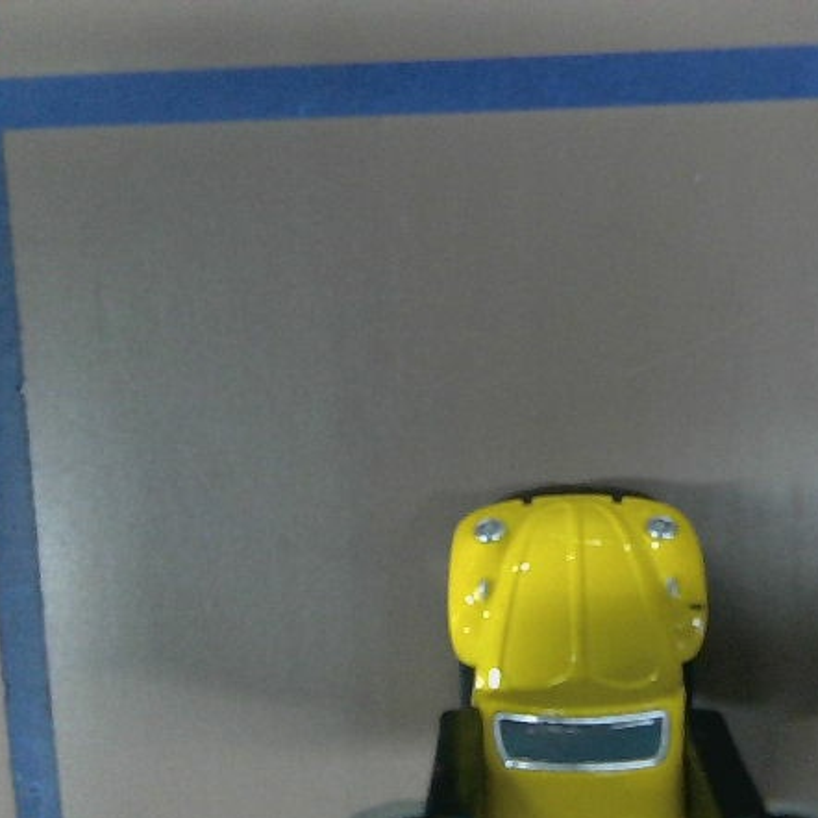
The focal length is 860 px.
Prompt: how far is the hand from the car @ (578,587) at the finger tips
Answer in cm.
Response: Around 4 cm

